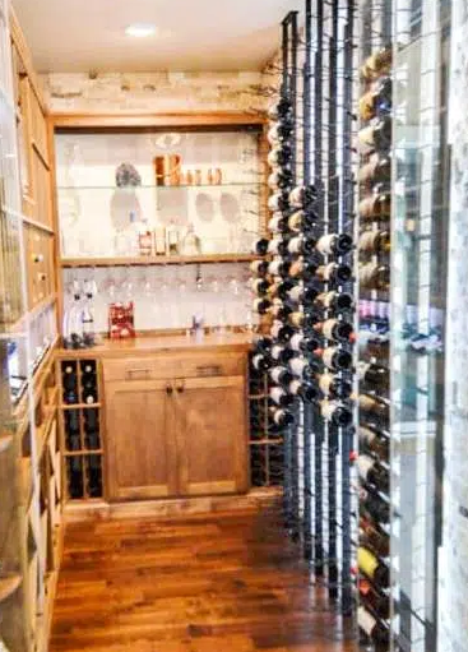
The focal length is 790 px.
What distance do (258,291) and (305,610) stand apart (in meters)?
1.96

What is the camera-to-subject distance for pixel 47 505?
3549mm

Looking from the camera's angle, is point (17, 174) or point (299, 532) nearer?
point (17, 174)

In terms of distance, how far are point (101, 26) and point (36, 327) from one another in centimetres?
174

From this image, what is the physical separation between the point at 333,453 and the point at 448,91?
1.96 meters

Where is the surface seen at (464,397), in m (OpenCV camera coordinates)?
(0.64, 0.20, 2.23)

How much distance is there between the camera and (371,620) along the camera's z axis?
2.71 m

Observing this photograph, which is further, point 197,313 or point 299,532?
point 197,313

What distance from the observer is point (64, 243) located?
5275 mm

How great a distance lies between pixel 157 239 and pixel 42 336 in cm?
154

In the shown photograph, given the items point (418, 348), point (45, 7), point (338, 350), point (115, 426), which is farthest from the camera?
point (115, 426)

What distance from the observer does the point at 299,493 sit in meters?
4.46

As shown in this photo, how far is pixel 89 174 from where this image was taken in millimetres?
5317

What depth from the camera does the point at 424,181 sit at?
235 centimetres

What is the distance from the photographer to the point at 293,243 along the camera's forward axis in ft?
13.0

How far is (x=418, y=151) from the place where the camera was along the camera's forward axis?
2378mm

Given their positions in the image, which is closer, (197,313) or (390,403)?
(390,403)

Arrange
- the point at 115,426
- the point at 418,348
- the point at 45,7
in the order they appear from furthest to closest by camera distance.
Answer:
the point at 115,426 → the point at 45,7 → the point at 418,348

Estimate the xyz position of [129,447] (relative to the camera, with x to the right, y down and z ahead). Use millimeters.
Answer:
(-642, 744, 4763)

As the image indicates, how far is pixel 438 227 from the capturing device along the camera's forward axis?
231 centimetres

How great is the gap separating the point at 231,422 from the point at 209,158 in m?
1.80

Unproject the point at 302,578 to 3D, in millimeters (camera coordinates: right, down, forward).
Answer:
(346, 1265, 3874)

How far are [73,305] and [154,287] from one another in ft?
1.87
